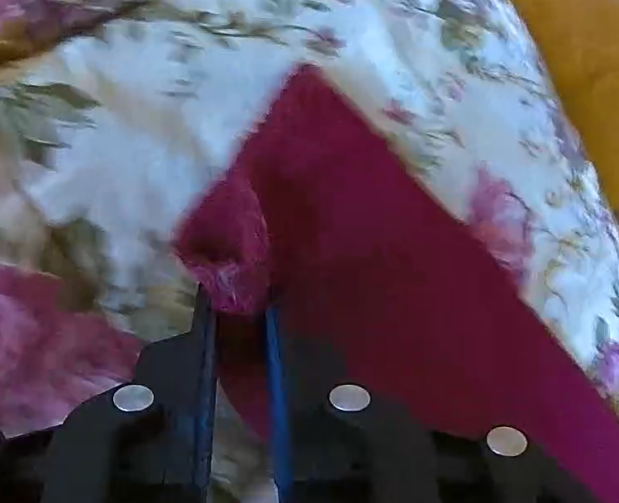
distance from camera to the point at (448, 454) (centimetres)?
7.8 centimetres
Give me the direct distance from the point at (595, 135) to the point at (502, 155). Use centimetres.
25.5 centimetres
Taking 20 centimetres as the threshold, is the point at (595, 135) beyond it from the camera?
yes
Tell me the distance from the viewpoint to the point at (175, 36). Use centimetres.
14.9 centimetres
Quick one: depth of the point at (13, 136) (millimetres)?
110 millimetres
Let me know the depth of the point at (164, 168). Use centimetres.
13.7 centimetres
